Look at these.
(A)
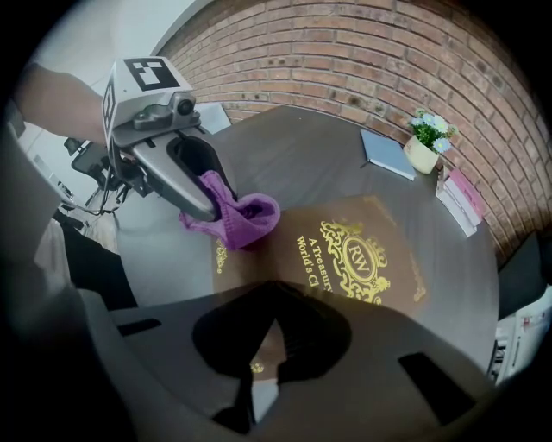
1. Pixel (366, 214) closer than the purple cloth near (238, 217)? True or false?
False.
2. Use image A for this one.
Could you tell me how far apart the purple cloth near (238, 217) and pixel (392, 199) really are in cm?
Approx. 29.2 cm.
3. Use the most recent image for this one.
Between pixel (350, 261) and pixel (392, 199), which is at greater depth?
Pixel (392, 199).
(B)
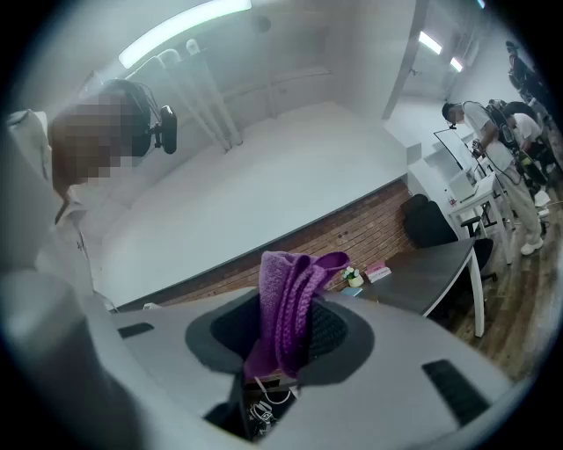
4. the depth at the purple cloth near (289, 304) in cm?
Approx. 8.4 cm.
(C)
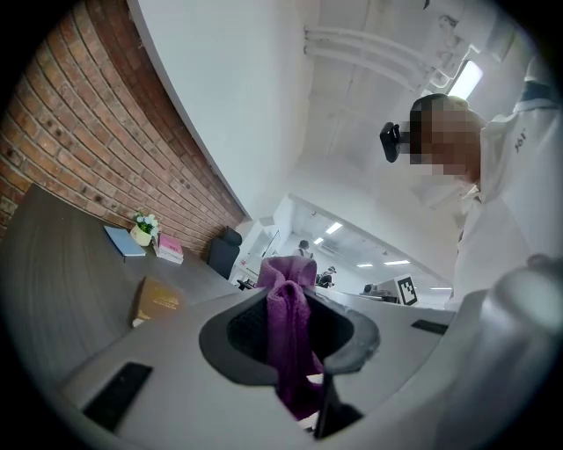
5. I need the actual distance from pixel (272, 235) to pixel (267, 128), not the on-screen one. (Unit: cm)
Approx. 233.3 cm.
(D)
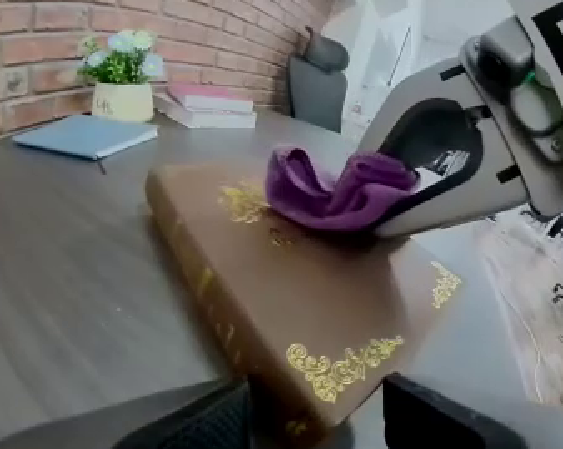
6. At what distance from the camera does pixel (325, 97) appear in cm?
Approx. 122.3 cm.
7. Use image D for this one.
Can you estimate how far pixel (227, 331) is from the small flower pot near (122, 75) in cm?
Approx. 50.7 cm.
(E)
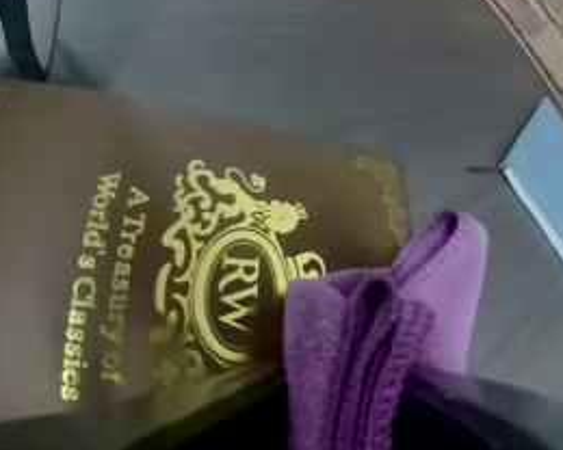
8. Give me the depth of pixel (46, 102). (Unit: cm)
Approx. 11.8 cm.
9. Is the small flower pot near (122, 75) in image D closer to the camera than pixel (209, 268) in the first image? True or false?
False.
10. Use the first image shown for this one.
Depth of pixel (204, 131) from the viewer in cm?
Approx. 13.5 cm.
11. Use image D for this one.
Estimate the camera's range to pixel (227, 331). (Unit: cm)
Approx. 11.0 cm.
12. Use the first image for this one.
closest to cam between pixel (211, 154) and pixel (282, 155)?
Pixel (211, 154).
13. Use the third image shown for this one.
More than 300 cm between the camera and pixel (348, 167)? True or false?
False.
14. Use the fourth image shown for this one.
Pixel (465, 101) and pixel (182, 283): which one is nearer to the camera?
Pixel (465, 101).
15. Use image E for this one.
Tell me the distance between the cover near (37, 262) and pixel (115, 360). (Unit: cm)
Approx. 4.2 cm.
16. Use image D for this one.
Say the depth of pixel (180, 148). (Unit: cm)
Approx. 38.8 cm.
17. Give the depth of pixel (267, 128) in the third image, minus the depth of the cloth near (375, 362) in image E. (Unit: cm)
100.0 cm.
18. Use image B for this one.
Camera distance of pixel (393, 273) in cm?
Approx. 74.7 cm.
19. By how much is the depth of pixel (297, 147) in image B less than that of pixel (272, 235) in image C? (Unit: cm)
166.9 cm.
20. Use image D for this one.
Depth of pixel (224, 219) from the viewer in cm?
Approx. 16.0 cm.
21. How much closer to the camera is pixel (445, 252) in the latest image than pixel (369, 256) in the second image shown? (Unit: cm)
99.7 cm.
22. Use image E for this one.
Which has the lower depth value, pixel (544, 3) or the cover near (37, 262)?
The cover near (37, 262).
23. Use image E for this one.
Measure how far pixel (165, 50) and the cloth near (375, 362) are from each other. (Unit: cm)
Approx. 21.3 cm.
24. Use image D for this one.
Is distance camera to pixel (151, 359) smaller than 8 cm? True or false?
False.
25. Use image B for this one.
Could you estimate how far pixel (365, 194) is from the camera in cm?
Approx. 114.6 cm.
